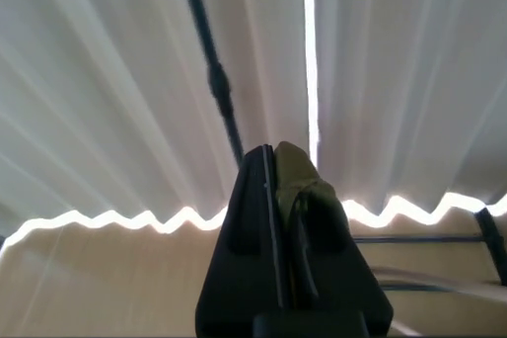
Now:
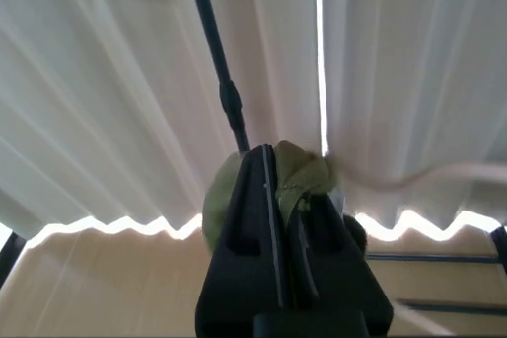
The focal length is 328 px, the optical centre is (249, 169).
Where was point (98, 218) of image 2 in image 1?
[82, 212]
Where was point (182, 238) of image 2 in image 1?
[169, 232]
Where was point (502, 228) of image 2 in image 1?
[485, 208]
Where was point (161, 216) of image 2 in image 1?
[147, 210]
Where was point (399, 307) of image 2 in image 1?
[389, 289]
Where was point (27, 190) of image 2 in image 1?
[4, 185]
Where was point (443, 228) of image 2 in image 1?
[430, 211]
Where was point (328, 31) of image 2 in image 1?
[319, 11]
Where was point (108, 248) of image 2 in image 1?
[92, 242]
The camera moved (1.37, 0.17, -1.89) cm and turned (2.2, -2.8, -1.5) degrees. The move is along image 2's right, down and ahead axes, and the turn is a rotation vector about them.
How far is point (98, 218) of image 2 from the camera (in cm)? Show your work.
In image 1: (82, 212)
Lens distortion: small
Corrected for the turn = (82, 212) rotated by (-2.2, 2.8, 1.5) degrees = (100, 220)
Disparity in x = 100 - 98 = 2 px, too small to triangulate
Depth by eye ≈ 138.5 cm
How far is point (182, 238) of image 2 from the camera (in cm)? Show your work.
In image 1: (169, 232)
Lens distortion: small
Corrected for the turn = (169, 232) rotated by (-2.2, 2.8, 1.5) degrees = (183, 242)
Disparity in y = 242 - 238 = 4 px, too small to triangulate
Depth by eye ≈ 137.3 cm
